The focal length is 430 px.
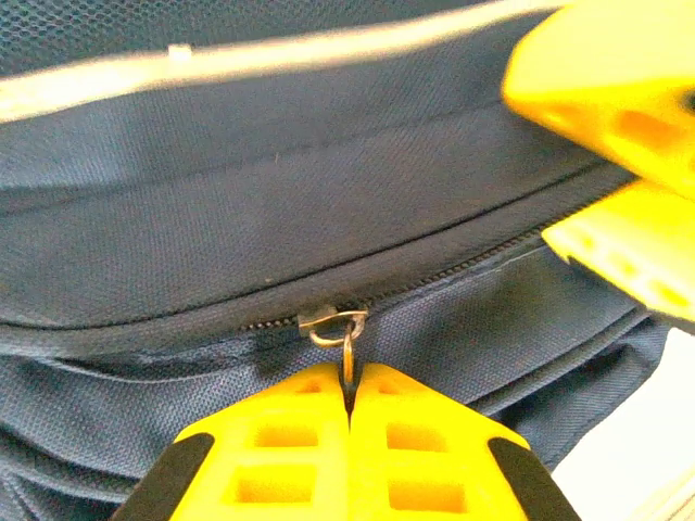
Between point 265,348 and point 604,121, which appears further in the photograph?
point 265,348

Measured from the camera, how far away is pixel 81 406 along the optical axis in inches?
3.28

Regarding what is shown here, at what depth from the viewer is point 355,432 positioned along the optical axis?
65 millimetres

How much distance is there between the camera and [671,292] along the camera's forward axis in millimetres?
93

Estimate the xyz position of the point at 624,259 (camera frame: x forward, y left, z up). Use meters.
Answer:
(0.098, -0.065, 0.000)

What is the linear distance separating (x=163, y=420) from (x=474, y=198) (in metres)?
0.082

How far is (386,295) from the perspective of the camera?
0.307 feet

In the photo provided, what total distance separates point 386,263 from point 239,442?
0.046 m

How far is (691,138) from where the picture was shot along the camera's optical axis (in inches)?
2.38

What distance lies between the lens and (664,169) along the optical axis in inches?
2.59

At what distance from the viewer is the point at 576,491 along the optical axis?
0.244 meters

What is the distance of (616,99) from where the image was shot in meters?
0.061

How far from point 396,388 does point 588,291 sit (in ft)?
0.241

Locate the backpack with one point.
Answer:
(325, 217)

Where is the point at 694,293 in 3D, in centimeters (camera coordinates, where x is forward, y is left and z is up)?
(9.0, -7.4, -0.7)

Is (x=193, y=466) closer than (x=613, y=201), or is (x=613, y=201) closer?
(x=193, y=466)

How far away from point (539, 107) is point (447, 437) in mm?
59
